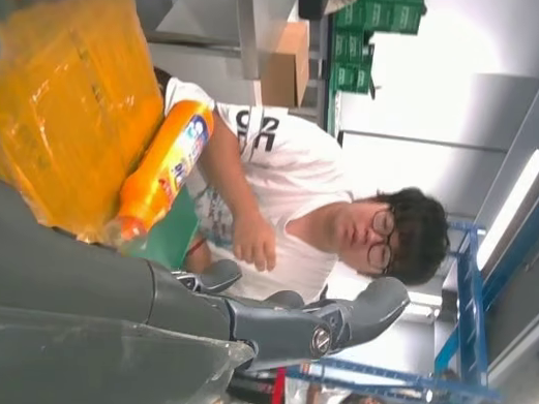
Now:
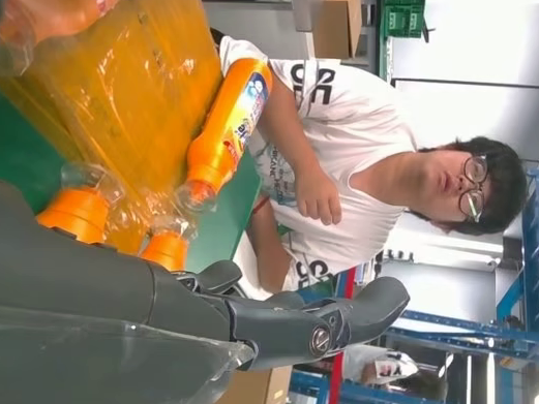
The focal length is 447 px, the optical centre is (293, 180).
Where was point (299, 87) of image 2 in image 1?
[243, 132]
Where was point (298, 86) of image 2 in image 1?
[242, 131]
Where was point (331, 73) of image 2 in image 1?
[275, 122]
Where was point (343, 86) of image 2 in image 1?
[286, 135]
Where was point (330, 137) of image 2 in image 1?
[270, 183]
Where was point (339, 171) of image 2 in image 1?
[277, 216]
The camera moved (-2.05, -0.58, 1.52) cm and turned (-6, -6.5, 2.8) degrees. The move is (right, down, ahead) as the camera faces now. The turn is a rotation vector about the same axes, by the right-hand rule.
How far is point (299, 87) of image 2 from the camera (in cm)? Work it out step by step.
Match in image 1: (243, 132)
Lens distortion: small
With the camera's turn undone = (243, 132) rotated by (6, 6.5, -2.8) degrees = (290, 86)
Parallax in x = 290 - 299 = -9 px, too small to triangulate
Depth by eye ~ 88.0 cm
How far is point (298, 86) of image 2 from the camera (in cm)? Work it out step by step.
Match in image 1: (242, 131)
Lens distortion: small
With the camera's turn undone = (242, 131) rotated by (6, 6.5, -2.8) degrees = (289, 85)
Parallax in x = 289 - 298 = -9 px, too small to triangulate
Depth by eye ~ 88.0 cm
